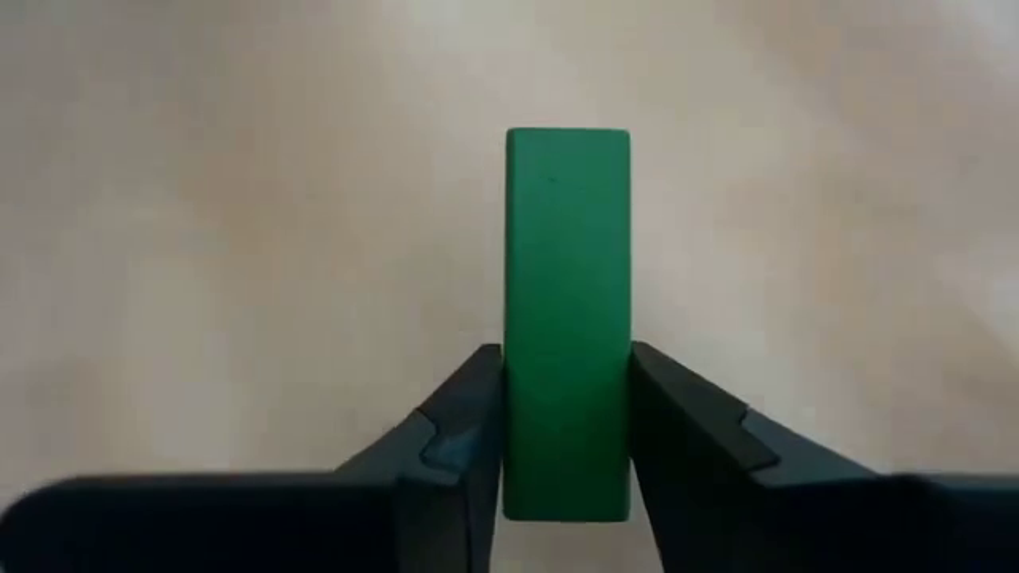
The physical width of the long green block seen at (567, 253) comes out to 0.023 metres.
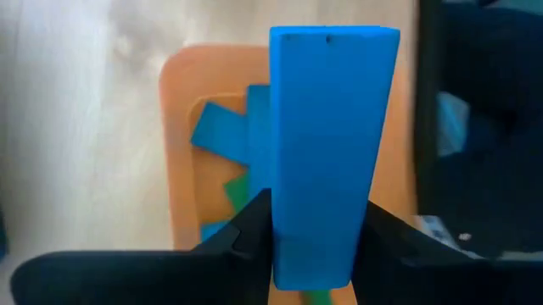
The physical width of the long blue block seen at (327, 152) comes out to 0.025 metres.
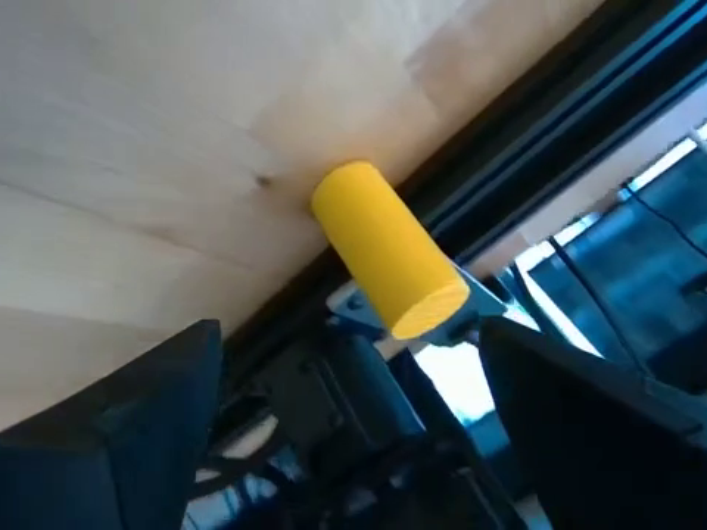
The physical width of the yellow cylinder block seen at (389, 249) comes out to 0.030 metres.
